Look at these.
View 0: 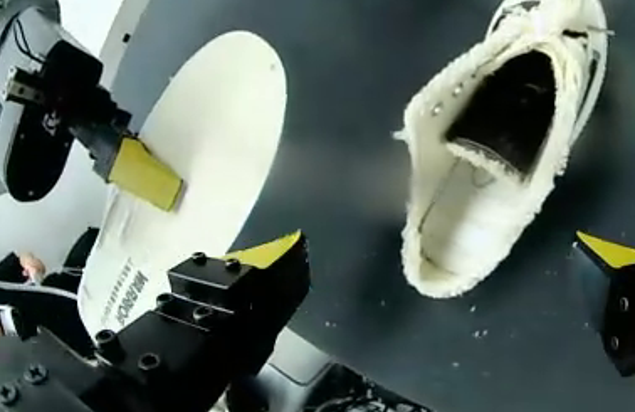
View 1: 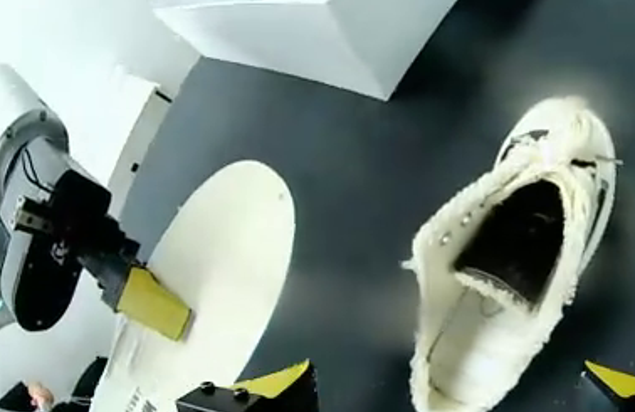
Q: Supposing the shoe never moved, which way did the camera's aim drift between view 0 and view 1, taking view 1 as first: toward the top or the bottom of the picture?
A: The bottom.
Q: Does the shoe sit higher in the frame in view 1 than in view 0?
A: No.
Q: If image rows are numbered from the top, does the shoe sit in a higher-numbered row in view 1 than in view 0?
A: Yes.
